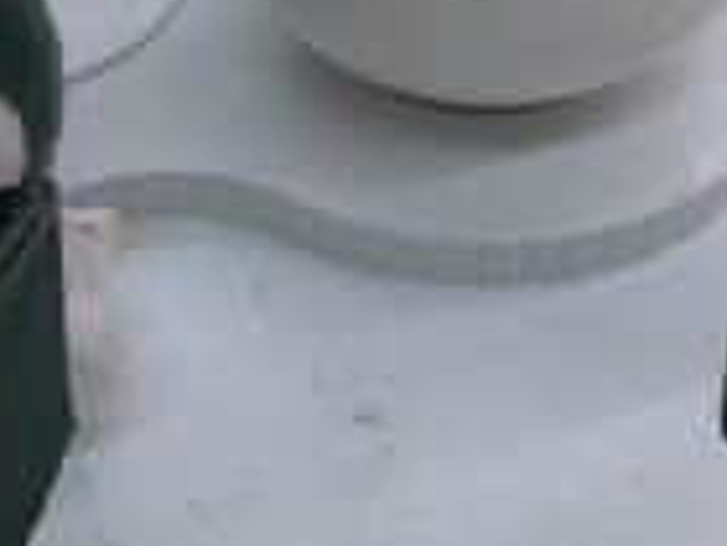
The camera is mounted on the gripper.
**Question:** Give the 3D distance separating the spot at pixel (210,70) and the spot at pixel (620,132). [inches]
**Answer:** About 4.3 in apart.

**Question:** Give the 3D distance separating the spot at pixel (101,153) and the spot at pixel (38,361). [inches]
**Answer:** About 7.6 in apart.

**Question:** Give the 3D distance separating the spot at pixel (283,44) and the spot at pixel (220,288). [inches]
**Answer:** About 3.2 in apart.

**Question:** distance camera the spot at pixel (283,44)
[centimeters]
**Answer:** Close to 30.8 cm.

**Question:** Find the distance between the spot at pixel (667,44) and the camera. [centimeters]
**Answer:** The spot at pixel (667,44) sits about 25.8 cm away.

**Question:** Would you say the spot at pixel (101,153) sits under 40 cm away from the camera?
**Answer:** yes

